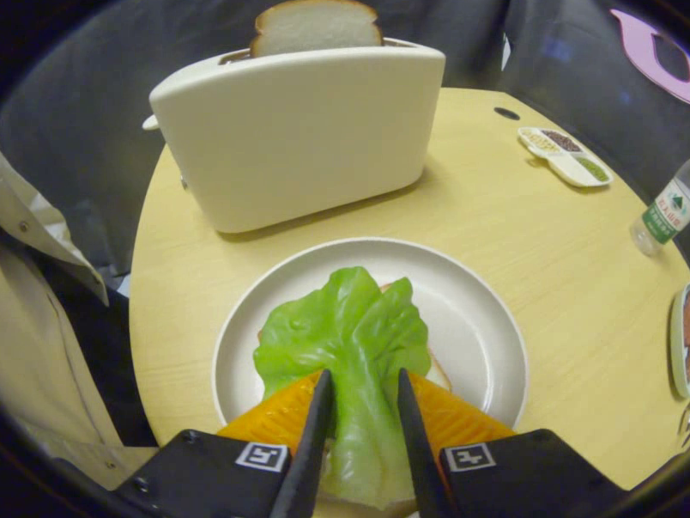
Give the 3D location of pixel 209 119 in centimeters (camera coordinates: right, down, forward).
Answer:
(-8.6, -9.8, 13.9)

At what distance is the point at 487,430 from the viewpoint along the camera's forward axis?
7.2 cm

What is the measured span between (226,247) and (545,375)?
0.310 m

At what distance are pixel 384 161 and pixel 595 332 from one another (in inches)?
10.73

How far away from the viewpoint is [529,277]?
0.717ft

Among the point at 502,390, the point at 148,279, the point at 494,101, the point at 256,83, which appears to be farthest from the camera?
the point at 494,101

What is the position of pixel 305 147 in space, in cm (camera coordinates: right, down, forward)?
(-3.0, -8.9, 18.2)

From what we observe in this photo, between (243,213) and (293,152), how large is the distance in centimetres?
7.5

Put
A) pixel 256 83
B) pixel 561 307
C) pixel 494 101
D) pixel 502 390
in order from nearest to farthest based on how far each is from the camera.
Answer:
pixel 256 83, pixel 502 390, pixel 561 307, pixel 494 101

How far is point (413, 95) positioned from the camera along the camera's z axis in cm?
16.7

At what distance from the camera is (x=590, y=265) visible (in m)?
0.222

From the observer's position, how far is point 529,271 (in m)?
0.222

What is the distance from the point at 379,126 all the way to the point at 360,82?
4.5 centimetres

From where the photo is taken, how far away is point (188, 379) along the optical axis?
18.0 cm

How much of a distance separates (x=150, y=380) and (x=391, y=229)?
0.271 m

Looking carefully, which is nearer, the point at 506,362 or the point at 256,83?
the point at 256,83

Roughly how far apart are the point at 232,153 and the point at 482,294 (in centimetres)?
20.5

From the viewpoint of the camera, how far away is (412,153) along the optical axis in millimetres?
225

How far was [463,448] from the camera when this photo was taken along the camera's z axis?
5.9 cm

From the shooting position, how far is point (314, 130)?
0.560 ft

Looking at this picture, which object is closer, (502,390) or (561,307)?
(502,390)

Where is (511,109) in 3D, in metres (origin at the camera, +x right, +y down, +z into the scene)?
(0.331, -0.364, 0.428)

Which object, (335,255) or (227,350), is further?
(335,255)
